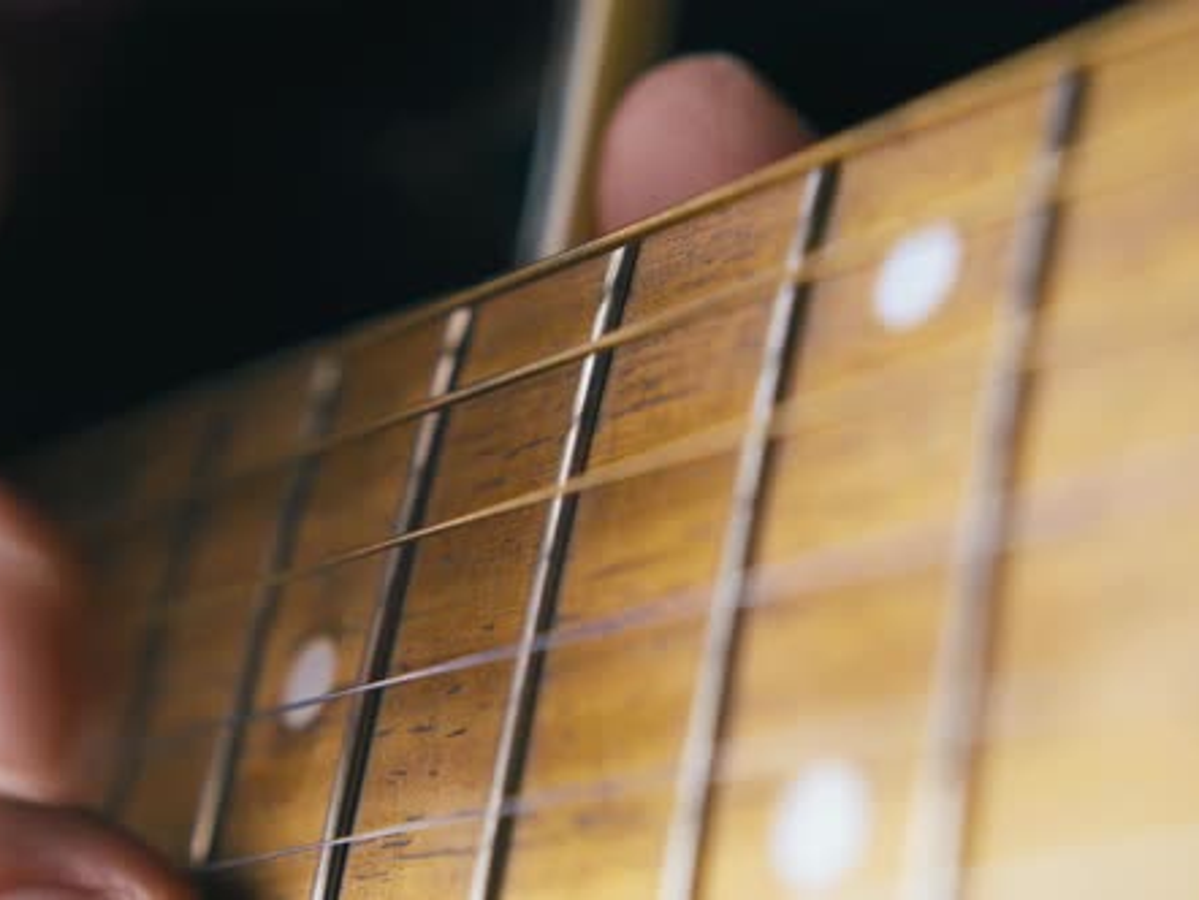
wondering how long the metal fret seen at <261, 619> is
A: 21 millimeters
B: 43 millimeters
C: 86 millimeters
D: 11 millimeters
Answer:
B
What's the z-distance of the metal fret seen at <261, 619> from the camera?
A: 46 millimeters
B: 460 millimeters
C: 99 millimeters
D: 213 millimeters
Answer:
D
